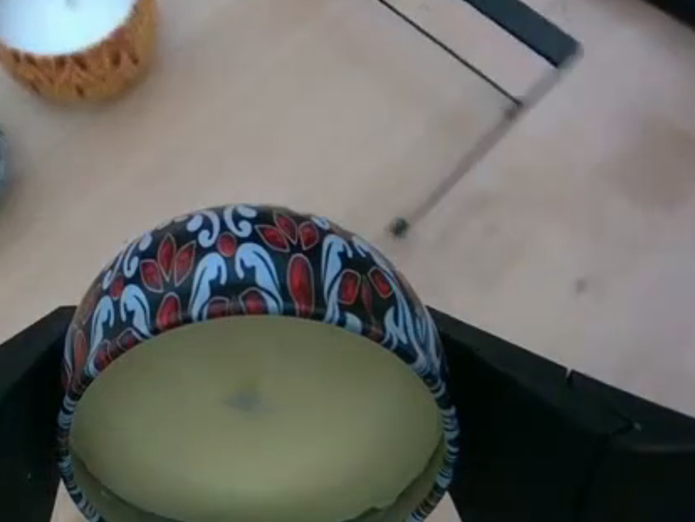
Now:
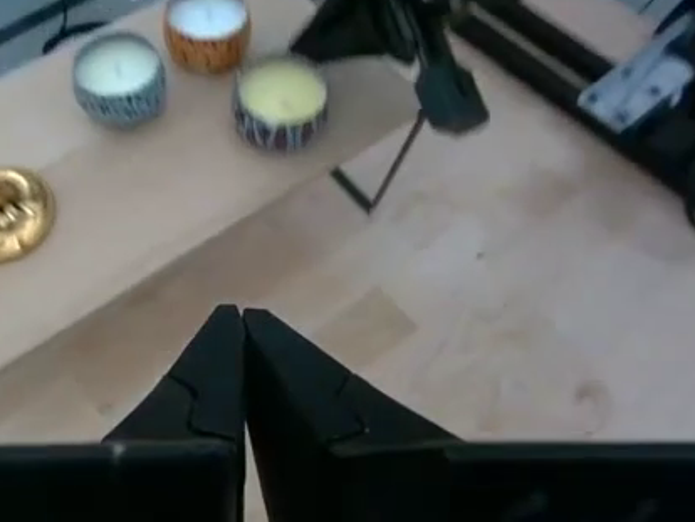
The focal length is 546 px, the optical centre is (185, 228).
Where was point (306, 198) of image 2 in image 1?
hidden
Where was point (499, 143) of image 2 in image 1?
[585, 85]
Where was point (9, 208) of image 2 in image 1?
out of view
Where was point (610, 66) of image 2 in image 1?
out of view
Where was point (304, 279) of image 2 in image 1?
hidden
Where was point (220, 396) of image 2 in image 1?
on the gripper
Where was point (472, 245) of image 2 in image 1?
[562, 264]
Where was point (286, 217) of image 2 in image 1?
hidden
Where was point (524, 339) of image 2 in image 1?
hidden
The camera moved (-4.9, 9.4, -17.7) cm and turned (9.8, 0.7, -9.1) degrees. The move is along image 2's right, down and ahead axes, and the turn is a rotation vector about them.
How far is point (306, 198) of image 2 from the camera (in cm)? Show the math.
Same point in image 1: hidden, so can't triangulate
Depth by eye: about 51.4 cm
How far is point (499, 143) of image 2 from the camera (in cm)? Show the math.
Same point in image 1: (585, 85)
Lens distortion: small
Corrected for the turn = (585, 85) rotated by (-9.8, -0.7, 9.1) degrees = (577, 244)
Parallax in y = 244 - 143 = 101 px
Pixels from centre = 244 - 228 = 16 px
Depth = (focal length * move down - pixels from centre * move ahead) / parallax = (546 * 9.4 - 16 * (-17.7)) / 101 = (5132.4 - (-283.2)) / 101 = 5415.6 / 101 = 53.6 cm
